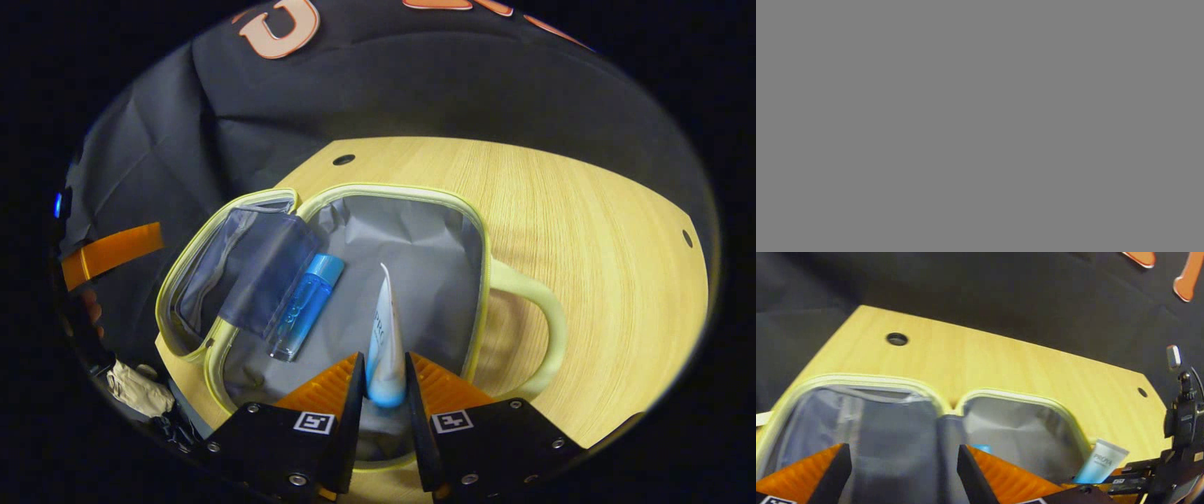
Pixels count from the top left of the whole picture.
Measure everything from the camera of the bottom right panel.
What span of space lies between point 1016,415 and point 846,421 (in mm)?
301

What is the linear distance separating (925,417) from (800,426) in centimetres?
18.5

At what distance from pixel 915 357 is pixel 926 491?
368 mm

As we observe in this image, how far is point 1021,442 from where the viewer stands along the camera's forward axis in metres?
0.420

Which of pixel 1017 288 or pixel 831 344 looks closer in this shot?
pixel 831 344

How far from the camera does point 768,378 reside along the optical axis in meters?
0.643

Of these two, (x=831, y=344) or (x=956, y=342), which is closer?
(x=831, y=344)

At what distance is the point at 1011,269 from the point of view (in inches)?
21.18

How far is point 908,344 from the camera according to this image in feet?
1.859

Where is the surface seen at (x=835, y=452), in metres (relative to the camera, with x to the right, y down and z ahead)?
(-0.080, 0.053, 0.113)

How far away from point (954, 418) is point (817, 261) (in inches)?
23.34

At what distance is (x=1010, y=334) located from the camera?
728 millimetres

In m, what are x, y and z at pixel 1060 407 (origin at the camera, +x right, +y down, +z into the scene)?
(0.161, 0.068, 0.441)

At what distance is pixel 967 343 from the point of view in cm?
65.7

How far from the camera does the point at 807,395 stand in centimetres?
27.6

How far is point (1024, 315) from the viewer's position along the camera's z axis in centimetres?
66.9

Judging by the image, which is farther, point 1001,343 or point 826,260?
point 1001,343
